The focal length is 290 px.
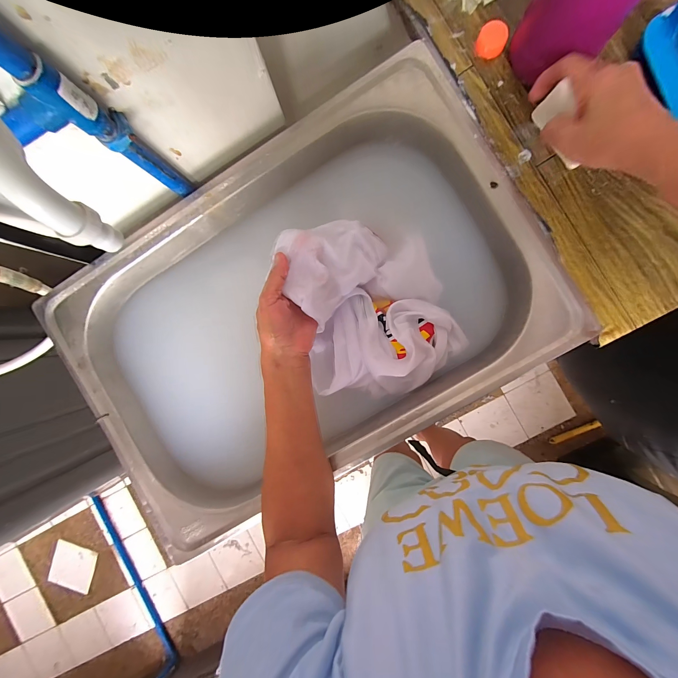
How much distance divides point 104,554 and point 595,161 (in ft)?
6.52

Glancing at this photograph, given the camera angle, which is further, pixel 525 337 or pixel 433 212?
pixel 433 212

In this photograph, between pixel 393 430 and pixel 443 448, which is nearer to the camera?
pixel 393 430

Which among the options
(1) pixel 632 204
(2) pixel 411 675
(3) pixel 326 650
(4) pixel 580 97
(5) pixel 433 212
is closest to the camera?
(2) pixel 411 675

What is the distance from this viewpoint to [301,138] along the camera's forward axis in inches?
14.12

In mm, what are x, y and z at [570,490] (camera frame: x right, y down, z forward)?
(171, 112, 214)

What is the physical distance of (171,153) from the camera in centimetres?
33.8

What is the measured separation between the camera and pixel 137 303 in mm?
406

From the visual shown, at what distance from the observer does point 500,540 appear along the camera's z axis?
0.20 metres

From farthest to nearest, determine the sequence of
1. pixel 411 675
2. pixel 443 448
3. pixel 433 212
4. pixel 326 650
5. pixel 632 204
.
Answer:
pixel 443 448 > pixel 433 212 > pixel 632 204 > pixel 326 650 > pixel 411 675

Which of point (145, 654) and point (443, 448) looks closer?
point (443, 448)

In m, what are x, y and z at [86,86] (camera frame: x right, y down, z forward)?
(-0.210, -0.210, 0.240)

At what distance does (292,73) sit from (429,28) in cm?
18.4

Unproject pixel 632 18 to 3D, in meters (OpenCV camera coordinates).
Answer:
(0.327, -0.356, 0.322)

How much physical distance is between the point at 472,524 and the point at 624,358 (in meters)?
0.75

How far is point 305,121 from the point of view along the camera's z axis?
1.176 ft

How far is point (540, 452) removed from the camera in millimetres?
1148

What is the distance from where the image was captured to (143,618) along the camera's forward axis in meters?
1.26

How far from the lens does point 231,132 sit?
35.1 centimetres

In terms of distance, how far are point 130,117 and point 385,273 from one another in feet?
1.03

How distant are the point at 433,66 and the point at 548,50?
114mm

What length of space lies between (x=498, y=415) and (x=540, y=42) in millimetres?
1138

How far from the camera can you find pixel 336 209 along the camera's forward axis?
1.665 feet
